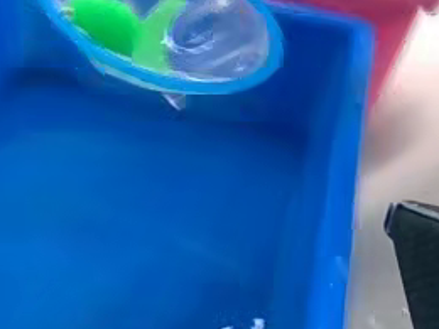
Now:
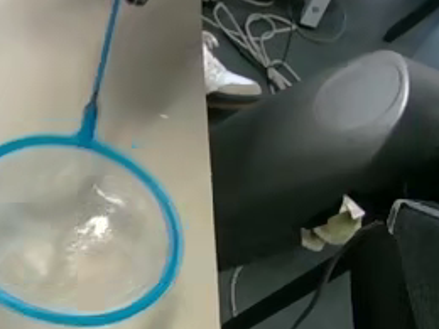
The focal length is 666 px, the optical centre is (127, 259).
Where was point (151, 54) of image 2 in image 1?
out of view
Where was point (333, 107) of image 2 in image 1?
out of view
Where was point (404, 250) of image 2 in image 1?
on the gripper
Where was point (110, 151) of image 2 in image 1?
out of view
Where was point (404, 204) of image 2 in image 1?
on the gripper
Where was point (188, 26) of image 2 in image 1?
out of view
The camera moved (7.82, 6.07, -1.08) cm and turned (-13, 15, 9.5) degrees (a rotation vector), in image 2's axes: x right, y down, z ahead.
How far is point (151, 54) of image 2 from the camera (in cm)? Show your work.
Match in image 1: out of view, so can't triangulate
Depth by eye ≈ 31.7 cm
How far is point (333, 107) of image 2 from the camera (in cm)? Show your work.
Match in image 1: out of view, so can't triangulate
Depth by eye ≈ 44.4 cm
